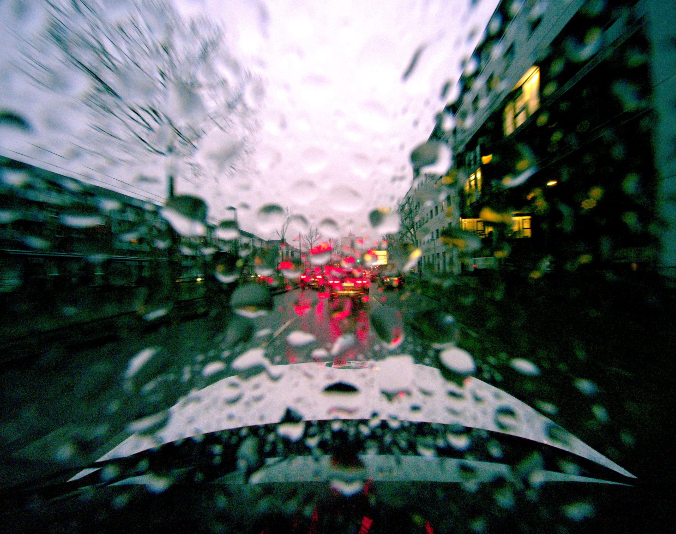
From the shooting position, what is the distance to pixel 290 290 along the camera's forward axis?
19.7m

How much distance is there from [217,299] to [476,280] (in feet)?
55.4

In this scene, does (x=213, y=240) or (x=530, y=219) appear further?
(x=213, y=240)

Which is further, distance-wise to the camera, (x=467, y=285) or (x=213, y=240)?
(x=213, y=240)

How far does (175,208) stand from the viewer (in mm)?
9522

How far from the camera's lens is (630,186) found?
21.0m

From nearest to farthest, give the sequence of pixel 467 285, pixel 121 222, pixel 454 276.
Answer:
pixel 467 285, pixel 454 276, pixel 121 222

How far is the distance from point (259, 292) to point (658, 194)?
1848cm

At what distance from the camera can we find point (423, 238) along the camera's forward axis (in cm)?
4599

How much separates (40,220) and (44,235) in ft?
6.35

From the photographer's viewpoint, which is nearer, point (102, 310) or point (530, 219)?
point (102, 310)

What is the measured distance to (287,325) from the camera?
23.3ft

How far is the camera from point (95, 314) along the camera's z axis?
6075 mm

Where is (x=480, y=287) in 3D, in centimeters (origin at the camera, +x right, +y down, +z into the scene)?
(710, 115, 1308)

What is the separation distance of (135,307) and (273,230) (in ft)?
53.7

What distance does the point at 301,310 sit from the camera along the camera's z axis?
978 cm

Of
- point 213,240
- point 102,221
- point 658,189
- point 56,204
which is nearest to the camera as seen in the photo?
point 658,189

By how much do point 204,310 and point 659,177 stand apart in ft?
57.8

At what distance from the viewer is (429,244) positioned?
4172cm

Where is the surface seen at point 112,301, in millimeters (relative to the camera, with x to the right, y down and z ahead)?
(-5780, 898, 6356)

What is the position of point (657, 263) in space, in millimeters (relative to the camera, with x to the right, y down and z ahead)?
(11813, -80, 9494)

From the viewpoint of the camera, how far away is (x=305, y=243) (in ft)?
113

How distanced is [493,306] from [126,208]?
58.6m
